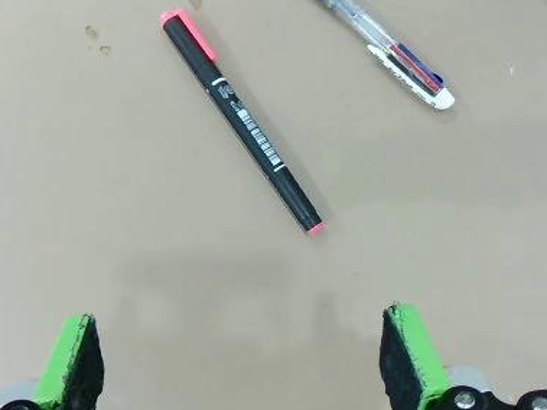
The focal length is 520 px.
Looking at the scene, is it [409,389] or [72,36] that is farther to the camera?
[72,36]

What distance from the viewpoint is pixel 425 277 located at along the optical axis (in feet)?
0.789

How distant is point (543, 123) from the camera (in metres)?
0.242

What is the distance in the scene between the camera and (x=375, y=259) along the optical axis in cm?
24.2

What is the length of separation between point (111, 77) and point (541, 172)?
22.6 centimetres

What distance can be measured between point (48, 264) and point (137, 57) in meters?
0.118

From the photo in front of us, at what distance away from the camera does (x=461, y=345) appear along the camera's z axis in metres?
0.237

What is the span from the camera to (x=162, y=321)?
0.246m

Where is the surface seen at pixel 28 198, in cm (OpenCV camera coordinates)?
(-12.9, -0.3, 25.5)

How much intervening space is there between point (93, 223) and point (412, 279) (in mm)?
158

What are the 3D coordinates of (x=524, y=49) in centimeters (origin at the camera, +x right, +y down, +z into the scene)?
(13.4, -7.9, 24.6)

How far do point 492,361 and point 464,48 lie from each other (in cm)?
15.6

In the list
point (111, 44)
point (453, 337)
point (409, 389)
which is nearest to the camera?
point (409, 389)

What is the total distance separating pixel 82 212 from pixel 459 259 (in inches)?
7.37

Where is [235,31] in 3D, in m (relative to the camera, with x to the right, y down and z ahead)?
(-0.018, -0.088, 0.255)

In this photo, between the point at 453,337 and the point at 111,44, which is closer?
the point at 453,337

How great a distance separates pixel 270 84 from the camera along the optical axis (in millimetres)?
252

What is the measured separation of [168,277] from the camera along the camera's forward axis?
0.812ft

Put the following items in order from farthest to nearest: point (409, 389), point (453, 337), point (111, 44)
point (111, 44), point (453, 337), point (409, 389)

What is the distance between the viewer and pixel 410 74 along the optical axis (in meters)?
0.243

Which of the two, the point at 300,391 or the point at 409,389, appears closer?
the point at 409,389

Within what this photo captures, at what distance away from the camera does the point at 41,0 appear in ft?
0.862

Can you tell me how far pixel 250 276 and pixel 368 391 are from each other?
80 mm
